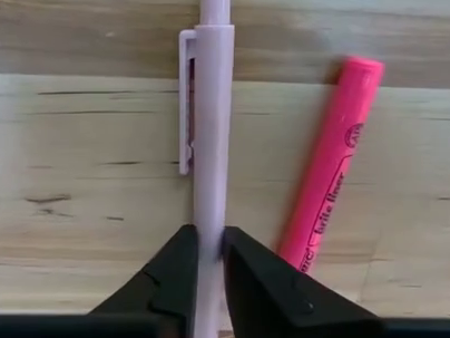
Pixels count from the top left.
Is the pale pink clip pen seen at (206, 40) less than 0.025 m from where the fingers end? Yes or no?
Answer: No.
